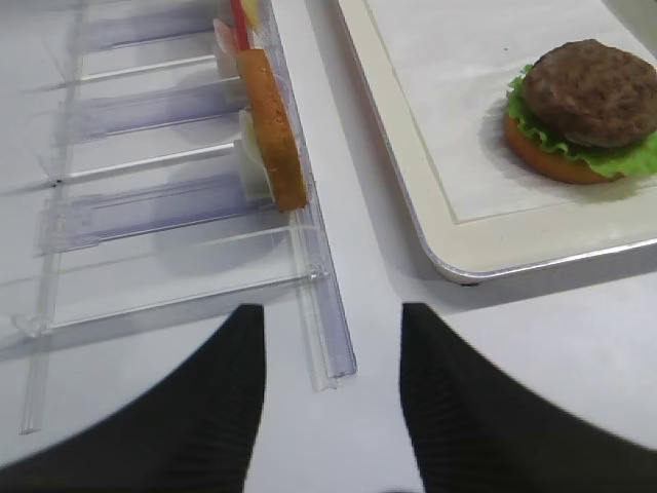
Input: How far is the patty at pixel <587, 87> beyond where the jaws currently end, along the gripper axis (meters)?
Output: 0.235 meters.
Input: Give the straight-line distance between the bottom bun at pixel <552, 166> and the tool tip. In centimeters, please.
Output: 26.4 centimeters.
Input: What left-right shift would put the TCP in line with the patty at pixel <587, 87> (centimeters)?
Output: Right 16.9 centimeters.
